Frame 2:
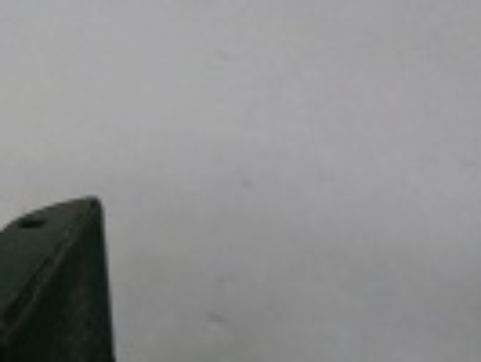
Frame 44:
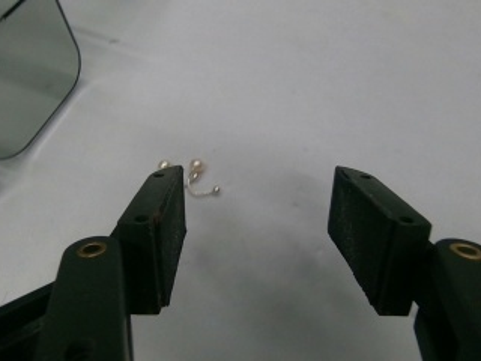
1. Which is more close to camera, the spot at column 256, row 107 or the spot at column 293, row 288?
spot at column 293, row 288
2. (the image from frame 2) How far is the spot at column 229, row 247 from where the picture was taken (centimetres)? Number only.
13.2
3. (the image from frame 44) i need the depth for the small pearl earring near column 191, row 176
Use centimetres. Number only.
12.9
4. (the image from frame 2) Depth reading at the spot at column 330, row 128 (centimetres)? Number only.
14.6
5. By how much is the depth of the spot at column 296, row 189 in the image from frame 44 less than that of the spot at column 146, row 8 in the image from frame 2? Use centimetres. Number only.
3.7
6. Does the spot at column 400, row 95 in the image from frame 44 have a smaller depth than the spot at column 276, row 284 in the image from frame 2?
nope
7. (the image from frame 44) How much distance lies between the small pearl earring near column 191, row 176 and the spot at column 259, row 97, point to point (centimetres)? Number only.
5.1
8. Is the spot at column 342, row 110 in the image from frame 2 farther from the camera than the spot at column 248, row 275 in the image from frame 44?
yep
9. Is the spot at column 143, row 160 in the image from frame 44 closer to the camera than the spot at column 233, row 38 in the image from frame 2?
yep
